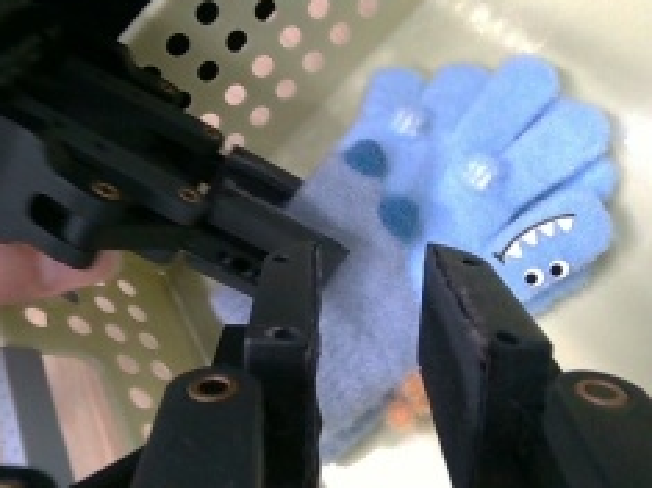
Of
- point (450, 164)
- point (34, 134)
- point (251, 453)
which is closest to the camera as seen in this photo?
point (251, 453)

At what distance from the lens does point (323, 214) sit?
0.589 feet

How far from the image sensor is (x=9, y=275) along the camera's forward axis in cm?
14.5

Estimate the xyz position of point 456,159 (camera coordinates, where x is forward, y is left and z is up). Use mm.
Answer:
(191, -41, 27)

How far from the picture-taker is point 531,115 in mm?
190

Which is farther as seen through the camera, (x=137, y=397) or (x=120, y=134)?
(x=137, y=397)

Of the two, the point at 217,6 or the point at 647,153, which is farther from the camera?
the point at 217,6

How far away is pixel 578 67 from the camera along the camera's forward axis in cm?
20.4

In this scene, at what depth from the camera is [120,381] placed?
0.204 metres

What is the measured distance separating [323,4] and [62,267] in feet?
0.462

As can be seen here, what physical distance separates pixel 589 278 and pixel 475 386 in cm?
11.8

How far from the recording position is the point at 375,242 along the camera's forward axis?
18.1 cm

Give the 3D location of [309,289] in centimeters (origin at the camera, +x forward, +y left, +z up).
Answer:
(8.7, 0.2, -0.7)

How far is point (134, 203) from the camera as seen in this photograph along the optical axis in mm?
139

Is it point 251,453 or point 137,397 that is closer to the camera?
point 251,453

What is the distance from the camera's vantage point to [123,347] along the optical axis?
0.216 meters

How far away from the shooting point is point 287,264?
0.313 ft

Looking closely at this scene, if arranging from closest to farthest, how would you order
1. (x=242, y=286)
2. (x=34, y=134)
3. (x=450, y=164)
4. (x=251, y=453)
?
(x=251, y=453)
(x=34, y=134)
(x=242, y=286)
(x=450, y=164)

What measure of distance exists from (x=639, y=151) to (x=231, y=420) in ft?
0.547

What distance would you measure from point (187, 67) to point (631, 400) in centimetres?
19.2

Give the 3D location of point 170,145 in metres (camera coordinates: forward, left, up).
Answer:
(0.179, 0.047, 0.029)

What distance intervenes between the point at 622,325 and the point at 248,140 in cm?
15.8

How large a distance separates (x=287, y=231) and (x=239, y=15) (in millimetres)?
98
